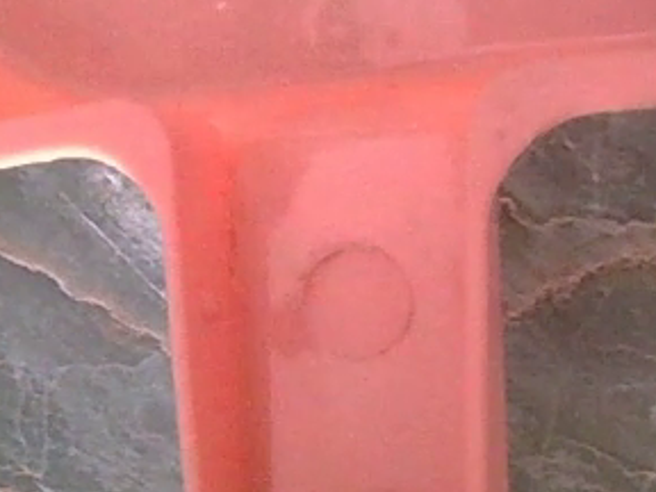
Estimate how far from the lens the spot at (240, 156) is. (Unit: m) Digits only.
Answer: 0.083
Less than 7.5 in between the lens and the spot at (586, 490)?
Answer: yes
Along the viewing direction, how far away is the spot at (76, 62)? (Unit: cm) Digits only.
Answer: 11.7
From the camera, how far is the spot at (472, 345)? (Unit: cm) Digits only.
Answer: 7.6
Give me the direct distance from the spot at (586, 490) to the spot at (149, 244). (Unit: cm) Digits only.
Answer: 6.2
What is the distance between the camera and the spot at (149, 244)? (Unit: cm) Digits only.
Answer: 11.4
